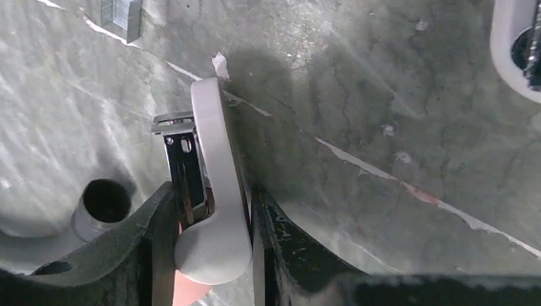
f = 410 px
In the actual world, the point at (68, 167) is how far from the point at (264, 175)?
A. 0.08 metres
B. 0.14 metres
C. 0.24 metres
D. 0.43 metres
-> B.
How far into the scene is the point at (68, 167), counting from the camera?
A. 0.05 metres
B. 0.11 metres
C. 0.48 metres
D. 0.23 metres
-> D.
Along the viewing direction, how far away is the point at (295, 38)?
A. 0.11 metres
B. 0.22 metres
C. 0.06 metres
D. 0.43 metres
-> A.
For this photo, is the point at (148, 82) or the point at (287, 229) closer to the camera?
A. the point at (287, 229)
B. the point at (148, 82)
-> A.
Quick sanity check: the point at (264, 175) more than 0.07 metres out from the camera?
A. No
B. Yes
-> B.
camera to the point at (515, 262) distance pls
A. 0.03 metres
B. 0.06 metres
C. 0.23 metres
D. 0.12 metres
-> D.
